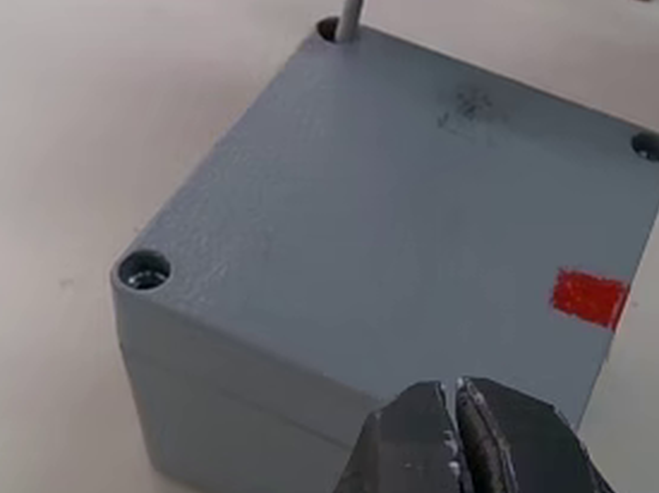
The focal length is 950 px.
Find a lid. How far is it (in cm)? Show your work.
Pixel: (410, 221)
Endpoints: (192, 176), (613, 330)
Size in the image = sqrt((613 - 192)^2 + (330 - 176)^2) = 448 px
Physical size ≈ 7.1 cm
Depth = focal length * physical size / size in the image = 950 * 7.1 / 448 = 15.1 cm
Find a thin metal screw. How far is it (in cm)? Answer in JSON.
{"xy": [351, 3], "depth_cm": 17.3}
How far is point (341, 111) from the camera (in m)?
0.167
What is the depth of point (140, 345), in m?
0.149
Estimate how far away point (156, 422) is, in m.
0.165
